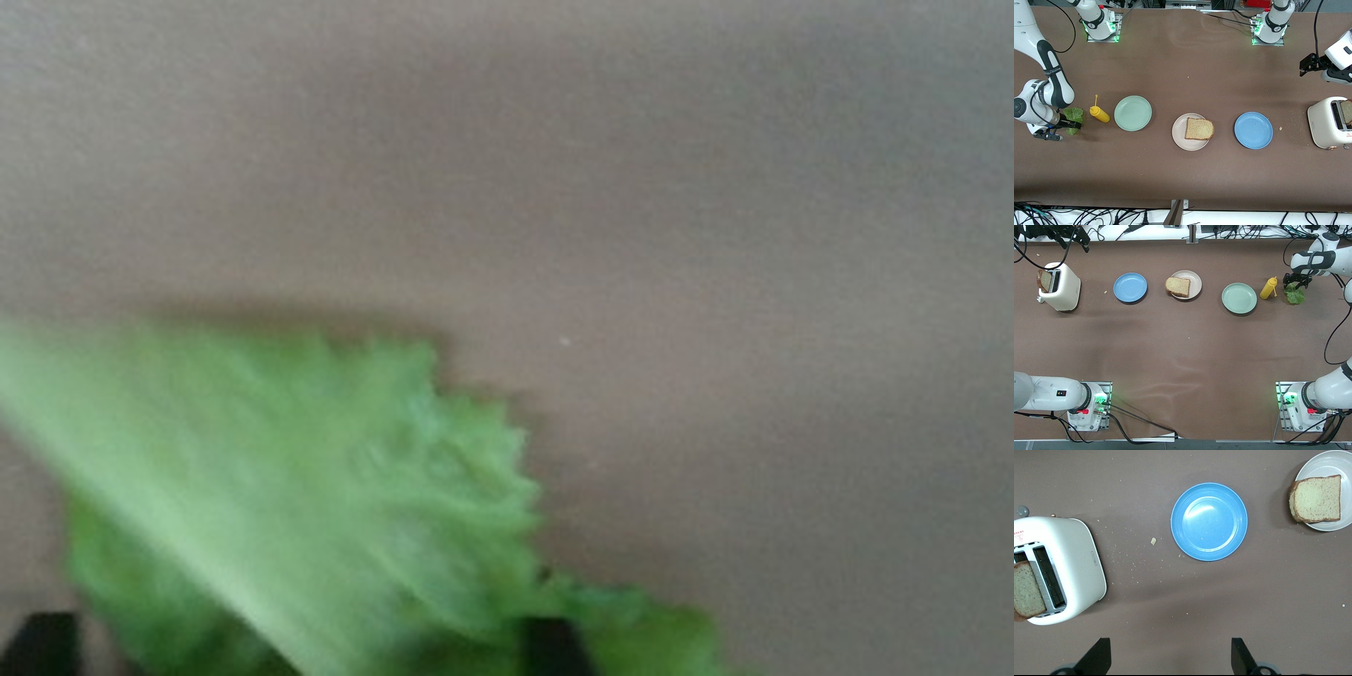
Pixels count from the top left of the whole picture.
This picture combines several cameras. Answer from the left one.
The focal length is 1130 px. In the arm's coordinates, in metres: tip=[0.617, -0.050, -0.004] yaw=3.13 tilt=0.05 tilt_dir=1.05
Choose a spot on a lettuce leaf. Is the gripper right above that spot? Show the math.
Lettuce leaf: at (316, 551)
Spot straight below the gripper: (306, 672)
Error right in the image ≈ 0.004 m
Error up in the image ≈ 0.028 m
Image right, in the arm's axes = (cos(yaw), sin(yaw)) = (cos(3.13), sin(3.13)) = (-1.000, 0.012)
Image up, in the arm's axes = (-sin(yaw), cos(yaw)) = (-0.012, -1.000)
Move = error right × image right + error up × image up = 0.004 × (-1.000, 0.012) + 0.028 × (-0.012, -1.000) = (-0.004, -0.028) m
New position = tip + move = (0.617, -0.050) + (-0.004, -0.028) = (0.613, -0.078) m
Distance to move = √((-0.004)² + (-0.028)²) = 0.028 m
Lined up (within 0.02 m)? 0.028 ≥ 0.02, so no
